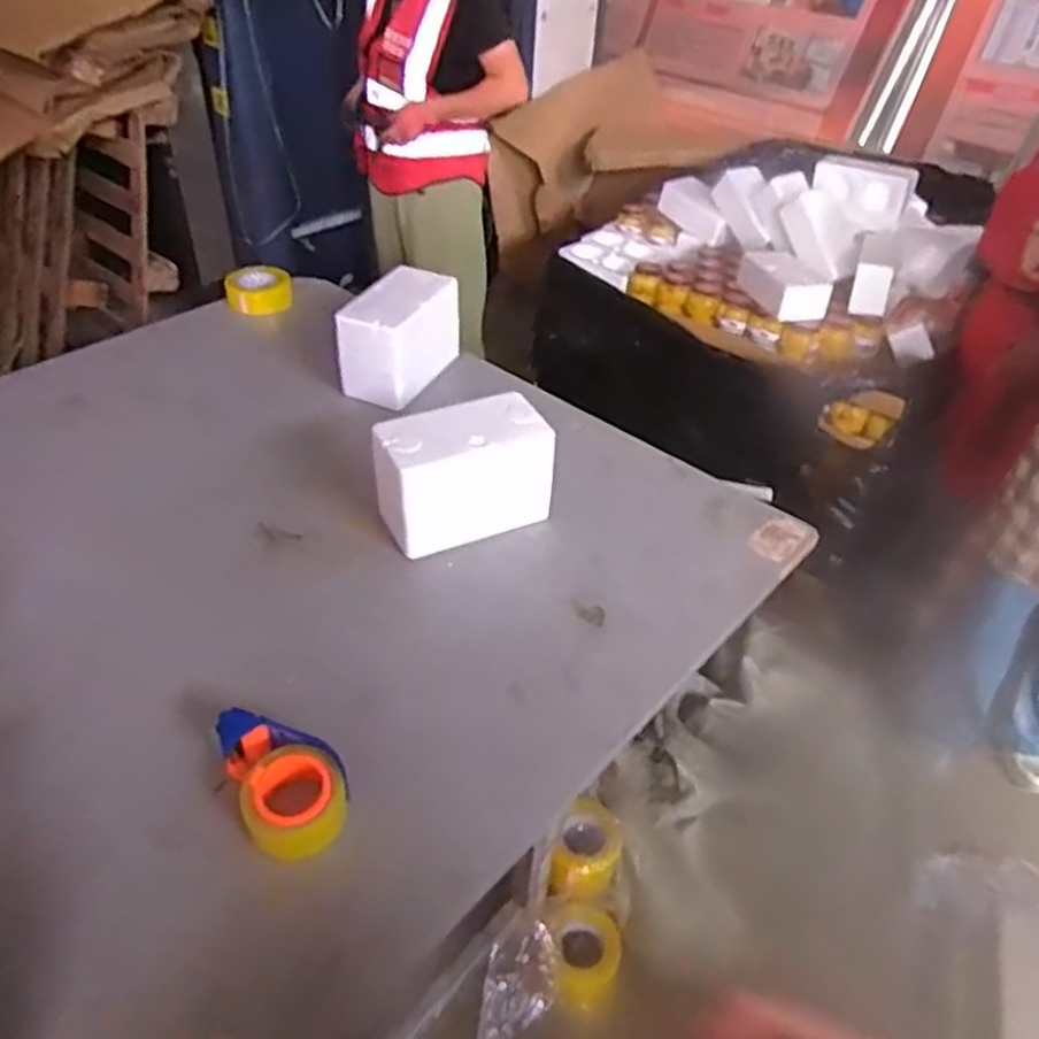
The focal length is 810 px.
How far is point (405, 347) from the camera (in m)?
1.35
